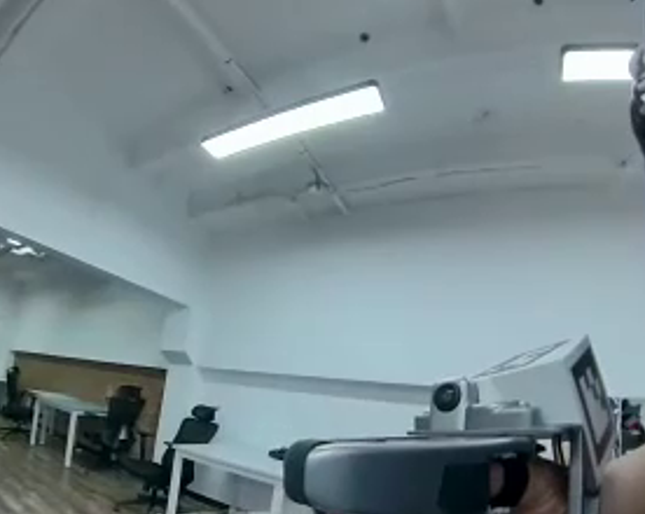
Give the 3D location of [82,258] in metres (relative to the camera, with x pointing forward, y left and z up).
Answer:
(2.432, 1.888, 0.074)

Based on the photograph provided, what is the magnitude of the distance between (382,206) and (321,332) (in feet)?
4.21

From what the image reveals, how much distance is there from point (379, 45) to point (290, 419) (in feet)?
9.59

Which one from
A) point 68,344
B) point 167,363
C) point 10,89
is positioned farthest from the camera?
point 68,344

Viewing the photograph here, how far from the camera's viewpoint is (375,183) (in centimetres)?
311.3

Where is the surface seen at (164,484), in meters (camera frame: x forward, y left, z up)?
(2.299, 1.239, -1.877)

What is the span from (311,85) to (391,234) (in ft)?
4.63

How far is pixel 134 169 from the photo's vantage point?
3144 mm

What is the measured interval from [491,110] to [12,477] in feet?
16.74

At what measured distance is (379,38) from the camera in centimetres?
215.0

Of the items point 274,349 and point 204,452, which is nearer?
point 204,452

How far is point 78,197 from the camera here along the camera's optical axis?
98.55 inches

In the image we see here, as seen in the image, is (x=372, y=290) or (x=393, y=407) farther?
(x=372, y=290)

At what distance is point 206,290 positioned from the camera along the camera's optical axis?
12.243 ft

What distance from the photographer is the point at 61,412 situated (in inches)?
159.73

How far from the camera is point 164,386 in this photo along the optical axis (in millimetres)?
3573

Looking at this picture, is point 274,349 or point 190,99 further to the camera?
point 274,349

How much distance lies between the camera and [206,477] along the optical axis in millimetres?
2990

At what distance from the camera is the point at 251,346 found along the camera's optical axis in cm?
329.1

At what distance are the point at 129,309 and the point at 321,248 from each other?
272.0 cm

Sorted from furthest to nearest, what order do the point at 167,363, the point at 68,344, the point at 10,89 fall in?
1. the point at 68,344
2. the point at 167,363
3. the point at 10,89

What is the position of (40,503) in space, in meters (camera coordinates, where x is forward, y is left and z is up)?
(1.740, 2.178, -1.919)

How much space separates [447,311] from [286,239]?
1.68 meters
